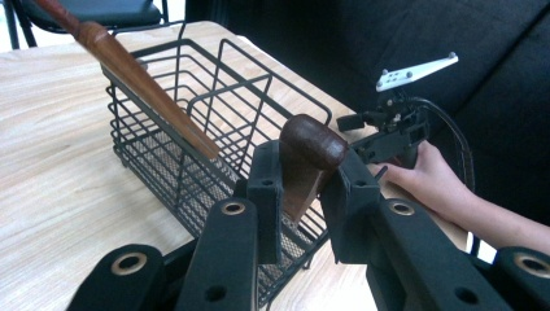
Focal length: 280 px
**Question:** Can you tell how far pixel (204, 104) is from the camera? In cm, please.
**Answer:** 39.6

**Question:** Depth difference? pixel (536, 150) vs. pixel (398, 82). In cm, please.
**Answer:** 66.0

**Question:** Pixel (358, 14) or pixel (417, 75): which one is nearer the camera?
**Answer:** pixel (417, 75)

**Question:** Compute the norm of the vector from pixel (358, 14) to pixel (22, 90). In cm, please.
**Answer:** 117.5

